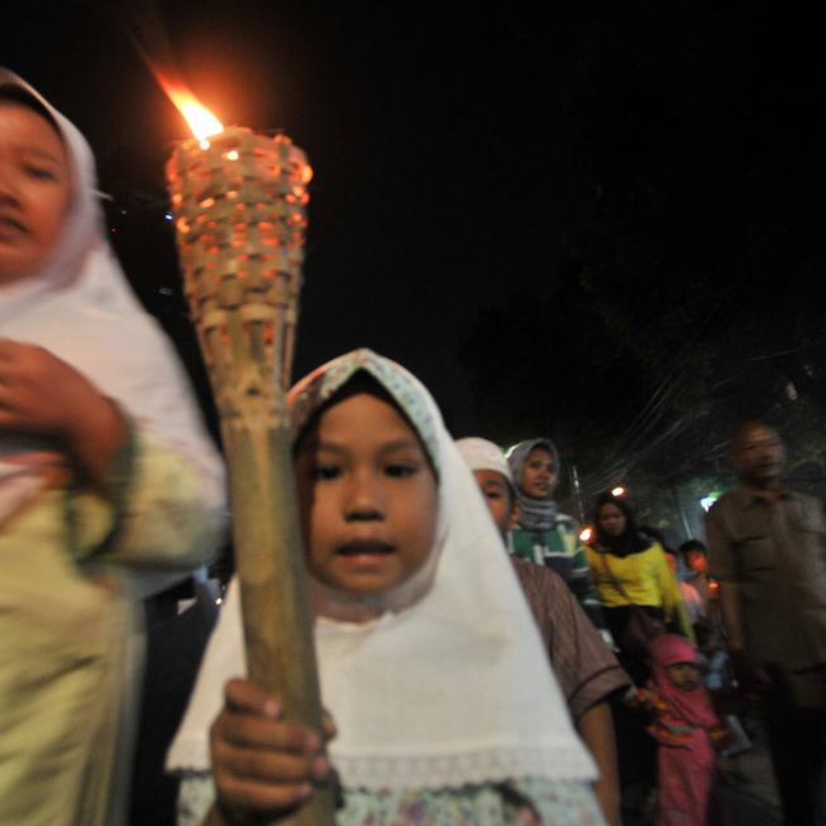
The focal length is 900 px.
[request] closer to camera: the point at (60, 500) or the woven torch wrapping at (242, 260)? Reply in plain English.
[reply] It's the woven torch wrapping at (242, 260).
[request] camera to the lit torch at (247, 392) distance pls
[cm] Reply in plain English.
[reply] Maybe 62.2 cm.
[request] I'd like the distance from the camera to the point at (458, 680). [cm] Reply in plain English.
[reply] Around 83.2 cm.
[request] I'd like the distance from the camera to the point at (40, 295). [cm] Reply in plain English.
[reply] I'd say 88.8 cm.
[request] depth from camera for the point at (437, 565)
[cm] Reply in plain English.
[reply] Depth: 91.8 cm.
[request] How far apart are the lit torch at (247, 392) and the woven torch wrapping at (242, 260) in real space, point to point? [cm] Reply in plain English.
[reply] That's roughly 9.1 cm.
